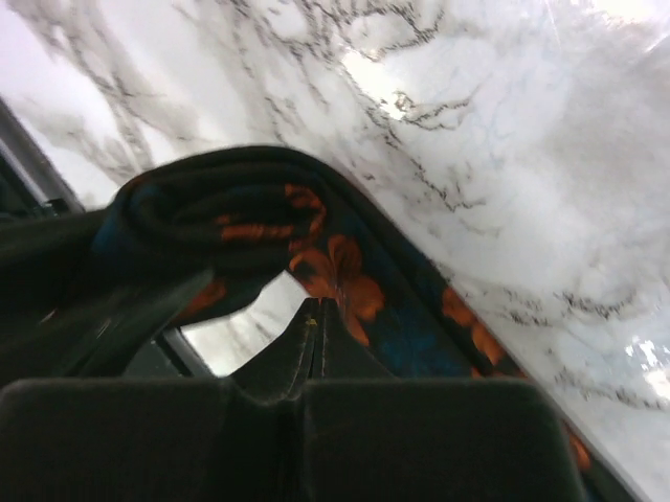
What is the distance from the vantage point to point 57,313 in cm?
10.1

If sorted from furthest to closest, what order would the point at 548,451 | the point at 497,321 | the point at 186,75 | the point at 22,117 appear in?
the point at 22,117
the point at 186,75
the point at 497,321
the point at 548,451

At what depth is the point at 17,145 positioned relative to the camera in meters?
0.297

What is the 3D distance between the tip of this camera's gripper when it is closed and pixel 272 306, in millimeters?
66

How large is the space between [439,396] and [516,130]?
112mm

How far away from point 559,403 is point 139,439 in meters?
0.154

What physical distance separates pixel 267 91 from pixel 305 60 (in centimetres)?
2.2

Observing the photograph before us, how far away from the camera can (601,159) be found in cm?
11.4

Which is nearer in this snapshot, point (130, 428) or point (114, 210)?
point (130, 428)

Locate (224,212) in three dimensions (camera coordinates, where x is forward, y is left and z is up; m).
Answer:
(0.127, 0.035, 0.012)

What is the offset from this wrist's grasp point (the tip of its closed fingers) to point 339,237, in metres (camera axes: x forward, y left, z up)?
(0.002, -0.007, 0.025)

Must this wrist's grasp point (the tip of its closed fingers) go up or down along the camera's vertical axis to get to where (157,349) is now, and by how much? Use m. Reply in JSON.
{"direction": "down", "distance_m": 0.050}

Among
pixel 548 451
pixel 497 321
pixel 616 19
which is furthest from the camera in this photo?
pixel 497 321

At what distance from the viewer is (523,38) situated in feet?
0.374

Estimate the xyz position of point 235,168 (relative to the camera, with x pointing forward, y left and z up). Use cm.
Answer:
(13.1, 3.3, 2.7)

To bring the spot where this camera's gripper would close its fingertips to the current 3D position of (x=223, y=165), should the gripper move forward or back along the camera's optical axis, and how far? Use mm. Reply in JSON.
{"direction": "back", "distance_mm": 19}

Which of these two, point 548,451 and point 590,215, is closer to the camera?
point 548,451

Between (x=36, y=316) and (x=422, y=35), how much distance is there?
13.3cm

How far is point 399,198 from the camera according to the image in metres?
0.151

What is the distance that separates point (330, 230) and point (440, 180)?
0.042 metres

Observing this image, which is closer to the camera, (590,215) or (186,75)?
(590,215)

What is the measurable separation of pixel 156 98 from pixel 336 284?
13.6 cm

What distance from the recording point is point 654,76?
0.103m

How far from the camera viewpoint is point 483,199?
0.135 meters

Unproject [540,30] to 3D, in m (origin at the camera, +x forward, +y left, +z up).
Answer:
(0.112, -0.056, 0.061)

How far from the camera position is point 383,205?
15.6cm

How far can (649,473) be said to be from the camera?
137 millimetres
